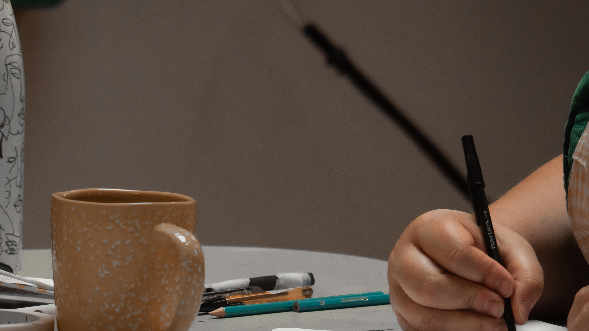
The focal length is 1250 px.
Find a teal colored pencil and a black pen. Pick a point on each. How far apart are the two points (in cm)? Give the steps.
Teal colored pencil: pixel (275, 305), depth: about 92.6 cm
Black pen: pixel (485, 218), depth: about 87.4 cm
Gap across the image: about 16.2 cm
Depth gap = 92.6 - 87.4 = 5.2 cm
Total distance = sqrt(gap across the image^2 + depth gap^2) = sqrt(16.2^2 + 5.2^2) = 17.0 cm
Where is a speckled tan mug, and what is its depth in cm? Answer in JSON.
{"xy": [125, 268], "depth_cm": 70.9}
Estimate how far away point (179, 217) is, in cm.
72.4
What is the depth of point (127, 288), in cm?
71.1
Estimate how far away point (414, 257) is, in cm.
85.9
